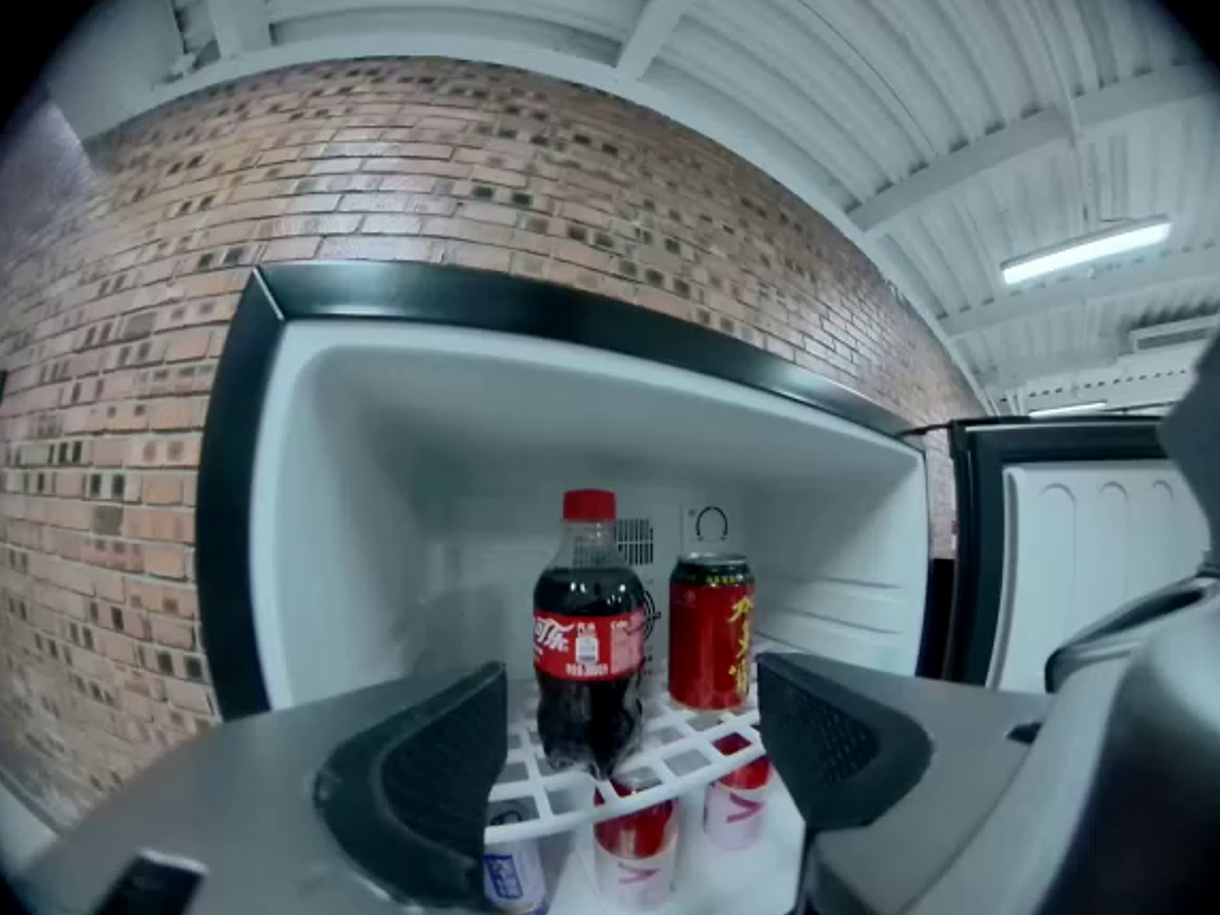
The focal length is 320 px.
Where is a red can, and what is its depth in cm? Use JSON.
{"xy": [711, 587], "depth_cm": 21.3}
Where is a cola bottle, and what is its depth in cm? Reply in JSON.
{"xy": [587, 596], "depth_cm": 15.1}
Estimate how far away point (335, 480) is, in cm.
8.7
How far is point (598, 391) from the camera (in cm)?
11.1
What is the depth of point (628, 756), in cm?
16.5
